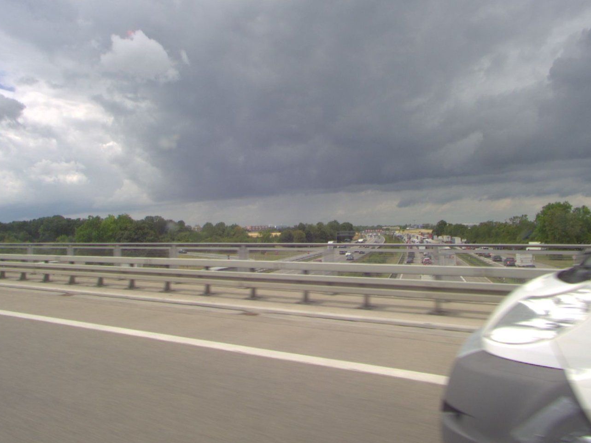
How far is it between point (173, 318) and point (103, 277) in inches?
226

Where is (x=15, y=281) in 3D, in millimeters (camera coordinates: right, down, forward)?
(-8867, 1814, 13948)

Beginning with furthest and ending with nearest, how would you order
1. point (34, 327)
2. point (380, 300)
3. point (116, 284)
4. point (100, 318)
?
1. point (116, 284)
2. point (380, 300)
3. point (100, 318)
4. point (34, 327)

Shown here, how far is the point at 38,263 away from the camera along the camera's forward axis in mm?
13742

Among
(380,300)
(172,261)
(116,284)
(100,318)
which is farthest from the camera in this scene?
(116,284)

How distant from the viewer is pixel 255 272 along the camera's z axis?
31.6ft

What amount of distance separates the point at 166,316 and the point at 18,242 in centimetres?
1152

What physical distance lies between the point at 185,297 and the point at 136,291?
1804 mm

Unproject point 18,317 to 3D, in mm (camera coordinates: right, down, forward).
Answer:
(-5127, 1718, 8124)

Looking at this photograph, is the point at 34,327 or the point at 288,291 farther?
the point at 288,291

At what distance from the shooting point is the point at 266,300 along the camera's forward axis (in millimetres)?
9849

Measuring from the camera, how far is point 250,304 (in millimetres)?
9358

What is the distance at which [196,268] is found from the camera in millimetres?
12171

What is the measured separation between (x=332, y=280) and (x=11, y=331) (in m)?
5.54

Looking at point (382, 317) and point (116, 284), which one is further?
point (116, 284)

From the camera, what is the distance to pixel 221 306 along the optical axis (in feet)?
30.8

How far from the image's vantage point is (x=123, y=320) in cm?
794

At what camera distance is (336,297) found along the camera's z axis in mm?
9876

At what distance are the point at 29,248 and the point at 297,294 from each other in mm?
11405

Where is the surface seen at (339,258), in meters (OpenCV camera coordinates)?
(0.98, 0.79, 10.08)

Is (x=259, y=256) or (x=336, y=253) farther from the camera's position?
(x=259, y=256)

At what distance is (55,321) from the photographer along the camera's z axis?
787 cm

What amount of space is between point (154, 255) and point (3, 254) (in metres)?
6.35
